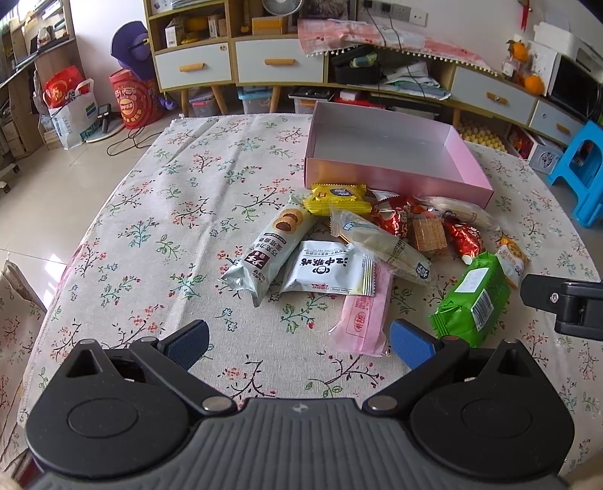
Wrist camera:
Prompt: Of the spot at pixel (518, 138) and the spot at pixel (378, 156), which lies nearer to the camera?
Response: Between the spot at pixel (518, 138) and the spot at pixel (378, 156), the one closer to the camera is the spot at pixel (378, 156).

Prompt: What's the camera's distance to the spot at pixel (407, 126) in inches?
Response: The distance from the camera to the spot at pixel (407, 126) comes out to 16.9 inches.

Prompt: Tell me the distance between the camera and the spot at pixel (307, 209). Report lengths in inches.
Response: The camera depth at the spot at pixel (307, 209) is 10.4 inches.

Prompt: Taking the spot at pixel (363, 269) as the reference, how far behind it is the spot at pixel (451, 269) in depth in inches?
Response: Relative to the spot at pixel (363, 269), the spot at pixel (451, 269) is further back by 1.5 inches.

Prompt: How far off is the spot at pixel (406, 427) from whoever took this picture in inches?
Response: The spot at pixel (406, 427) is at a depth of 2.0 inches.

